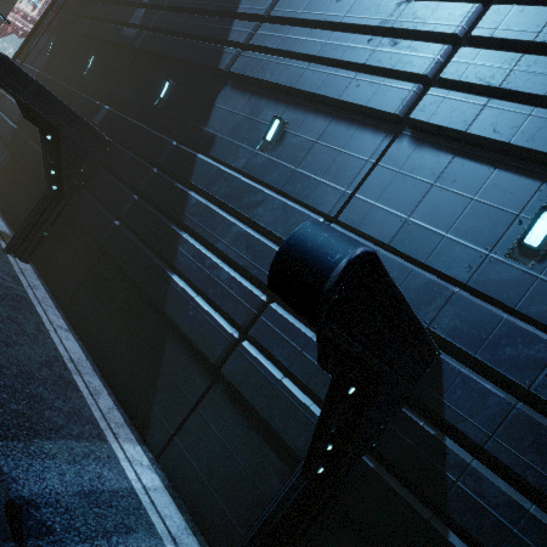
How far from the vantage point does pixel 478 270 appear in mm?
5999

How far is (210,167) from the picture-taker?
10103 mm

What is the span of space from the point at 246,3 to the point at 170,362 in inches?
425

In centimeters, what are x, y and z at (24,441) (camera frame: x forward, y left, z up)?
(592, 389, -266)

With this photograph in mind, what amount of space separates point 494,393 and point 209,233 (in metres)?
6.52

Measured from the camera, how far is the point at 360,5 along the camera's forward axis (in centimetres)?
961

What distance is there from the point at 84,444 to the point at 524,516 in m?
6.79

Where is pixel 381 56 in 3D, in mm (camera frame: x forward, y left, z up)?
(8605, -2271, 4510)

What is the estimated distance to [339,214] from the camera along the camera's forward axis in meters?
7.91

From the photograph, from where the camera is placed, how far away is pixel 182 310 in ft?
28.2

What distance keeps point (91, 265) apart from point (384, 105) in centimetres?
887

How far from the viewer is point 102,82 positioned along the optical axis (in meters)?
16.2

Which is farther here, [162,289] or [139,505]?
[162,289]

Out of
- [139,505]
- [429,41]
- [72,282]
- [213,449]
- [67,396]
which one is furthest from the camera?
[72,282]

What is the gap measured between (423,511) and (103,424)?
19.9ft

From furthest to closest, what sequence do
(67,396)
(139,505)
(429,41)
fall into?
(429,41) → (67,396) → (139,505)

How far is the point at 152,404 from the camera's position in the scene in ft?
27.0

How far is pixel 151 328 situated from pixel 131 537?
4.58 meters

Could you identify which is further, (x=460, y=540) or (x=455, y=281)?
(x=455, y=281)

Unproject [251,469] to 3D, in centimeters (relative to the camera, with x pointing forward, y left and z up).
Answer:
(650, 39, -343)

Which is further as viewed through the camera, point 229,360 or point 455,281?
point 229,360

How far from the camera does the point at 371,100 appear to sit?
325 inches

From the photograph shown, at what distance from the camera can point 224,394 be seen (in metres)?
7.41
